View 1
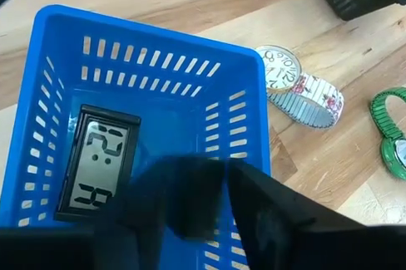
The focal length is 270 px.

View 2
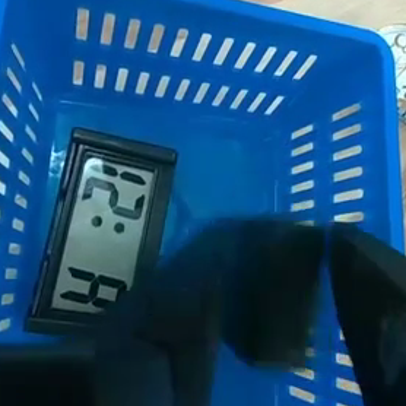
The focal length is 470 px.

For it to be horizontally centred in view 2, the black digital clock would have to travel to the right.
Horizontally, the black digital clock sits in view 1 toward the left.
